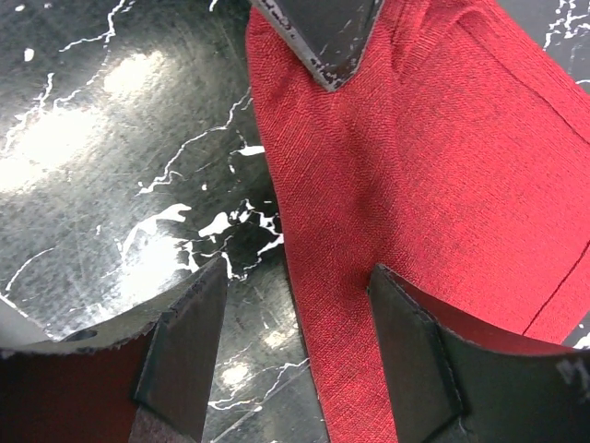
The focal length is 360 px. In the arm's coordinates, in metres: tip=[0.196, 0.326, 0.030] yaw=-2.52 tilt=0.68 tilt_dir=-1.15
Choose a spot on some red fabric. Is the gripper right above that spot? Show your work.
Red fabric: pixel (439, 170)
Going straight down, the gripper lands at: (290, 263)
Error right in the picture ≈ 0.072 m
Error up in the picture ≈ 0.040 m
Picture right, in the arm's axes = (cos(yaw), sin(yaw)) = (cos(-2.52), sin(-2.52)) = (-0.813, -0.582)
Picture up, in the arm's axes = (-sin(yaw), cos(yaw)) = (0.582, -0.813)
Move = error right × picture right + error up × picture up = 0.072 × (-0.813, -0.582) + 0.040 × (0.582, -0.813) = (-0.035, -0.074) m
Goal = tip + move = (0.196, 0.326) + (-0.035, -0.074) = (0.161, 0.252) m
Distance to move = √((-0.035)² + (-0.074)²) = 0.082 m
Lined up (within 0.02 m)? 0.082 ≥ 0.02, so no
